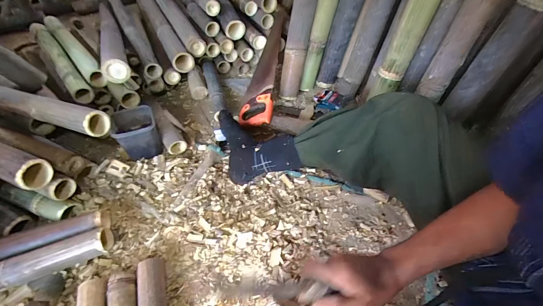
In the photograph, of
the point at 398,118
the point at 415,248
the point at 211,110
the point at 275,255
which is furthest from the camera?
the point at 211,110

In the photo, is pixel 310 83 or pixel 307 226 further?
pixel 310 83

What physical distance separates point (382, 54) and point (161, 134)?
26.69 inches

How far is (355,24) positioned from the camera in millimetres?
846

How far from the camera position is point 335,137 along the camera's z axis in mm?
582

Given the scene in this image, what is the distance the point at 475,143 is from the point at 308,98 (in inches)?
23.14

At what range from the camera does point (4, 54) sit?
0.784 metres

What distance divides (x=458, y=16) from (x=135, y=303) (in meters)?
0.903

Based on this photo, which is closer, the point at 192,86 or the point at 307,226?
the point at 307,226

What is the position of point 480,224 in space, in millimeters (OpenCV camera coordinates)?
(277, 94, 357)

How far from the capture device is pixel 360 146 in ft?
1.851

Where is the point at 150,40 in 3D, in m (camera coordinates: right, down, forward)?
(-0.497, -0.459, 1.108)

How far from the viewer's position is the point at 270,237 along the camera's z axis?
2.031 ft

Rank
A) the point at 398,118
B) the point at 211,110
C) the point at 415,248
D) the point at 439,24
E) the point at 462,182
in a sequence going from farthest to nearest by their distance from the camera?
the point at 211,110 → the point at 439,24 → the point at 398,118 → the point at 462,182 → the point at 415,248

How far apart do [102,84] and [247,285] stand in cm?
77.6

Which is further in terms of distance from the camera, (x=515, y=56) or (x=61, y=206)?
(x=61, y=206)

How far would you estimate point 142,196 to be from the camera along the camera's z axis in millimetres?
708

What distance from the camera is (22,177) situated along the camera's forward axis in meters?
0.555

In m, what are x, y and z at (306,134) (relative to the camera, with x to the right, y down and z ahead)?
(0.081, -0.043, 0.622)

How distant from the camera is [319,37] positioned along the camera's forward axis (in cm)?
86.7

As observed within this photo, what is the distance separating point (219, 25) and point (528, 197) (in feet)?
3.216

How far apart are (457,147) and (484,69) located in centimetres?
27.8

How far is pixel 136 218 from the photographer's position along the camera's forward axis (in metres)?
0.670
